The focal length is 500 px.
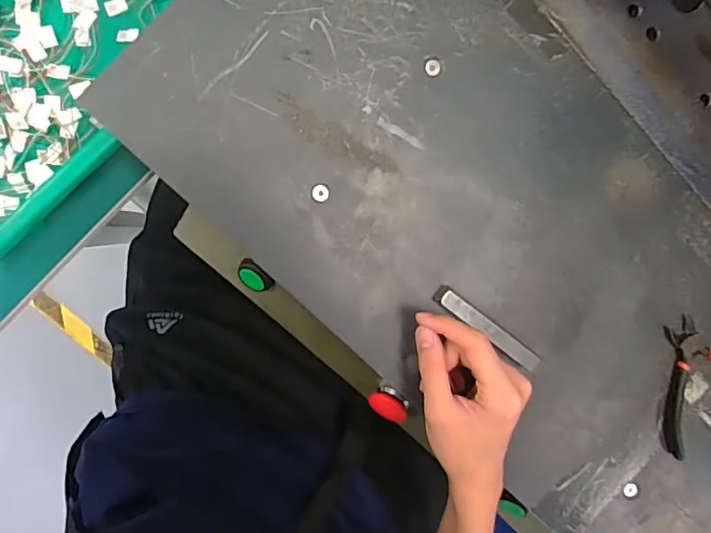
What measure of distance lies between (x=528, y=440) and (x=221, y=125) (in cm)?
36.3

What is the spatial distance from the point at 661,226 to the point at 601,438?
0.193 metres

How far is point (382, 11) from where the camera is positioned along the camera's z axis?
14.87 inches

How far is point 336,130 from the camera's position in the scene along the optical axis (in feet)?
1.248

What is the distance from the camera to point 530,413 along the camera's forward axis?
1.423 feet

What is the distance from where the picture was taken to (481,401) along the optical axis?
1.133 feet

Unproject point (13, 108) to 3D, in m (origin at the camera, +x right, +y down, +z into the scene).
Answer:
(-0.286, -0.133, 0.420)

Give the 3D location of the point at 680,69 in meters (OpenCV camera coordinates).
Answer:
(0.279, -0.170, 0.432)

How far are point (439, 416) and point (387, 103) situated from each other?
236 millimetres

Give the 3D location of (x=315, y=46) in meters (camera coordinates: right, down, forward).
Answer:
(-0.030, -0.164, 0.373)

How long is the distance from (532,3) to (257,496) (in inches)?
18.74

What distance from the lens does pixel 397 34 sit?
382 mm

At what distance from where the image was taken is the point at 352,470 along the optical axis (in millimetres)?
527

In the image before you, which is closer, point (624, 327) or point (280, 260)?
point (280, 260)

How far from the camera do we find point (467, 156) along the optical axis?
1.324ft

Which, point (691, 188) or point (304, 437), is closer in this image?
point (691, 188)

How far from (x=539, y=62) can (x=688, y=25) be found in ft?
0.463

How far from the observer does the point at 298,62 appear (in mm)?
373

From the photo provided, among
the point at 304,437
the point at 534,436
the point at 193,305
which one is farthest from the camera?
the point at 193,305

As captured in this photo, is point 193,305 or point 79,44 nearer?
point 79,44

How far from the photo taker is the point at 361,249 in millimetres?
396

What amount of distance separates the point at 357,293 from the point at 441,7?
0.753ft

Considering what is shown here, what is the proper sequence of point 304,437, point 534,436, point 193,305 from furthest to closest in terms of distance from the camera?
point 193,305 > point 304,437 > point 534,436
